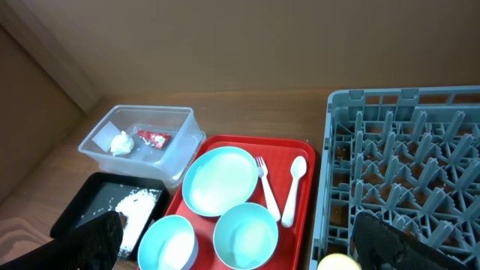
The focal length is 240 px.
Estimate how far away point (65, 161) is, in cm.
82.1
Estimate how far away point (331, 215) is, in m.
0.454
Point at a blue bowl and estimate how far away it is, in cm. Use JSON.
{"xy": [245, 232], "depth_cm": 47.7}
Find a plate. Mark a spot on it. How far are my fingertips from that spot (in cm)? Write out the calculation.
Where the fingertips would meet: pixel (237, 223), depth ≈ 9.5 cm
Plate: pixel (220, 179), depth ≈ 58.1 cm
Ahead = object depth - fingertip depth = 58.1 - 9.5 = 48.6 cm
Right of the fingertips ≈ -4.0 cm
Down from the fingertips ≈ 7.3 cm
Total distance = sqrt(ahead^2 + right^2 + down^2) = sqrt(48.6^2 + (-4.0)^2 + 7.3^2) = 49.3 cm
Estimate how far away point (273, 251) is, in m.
0.402
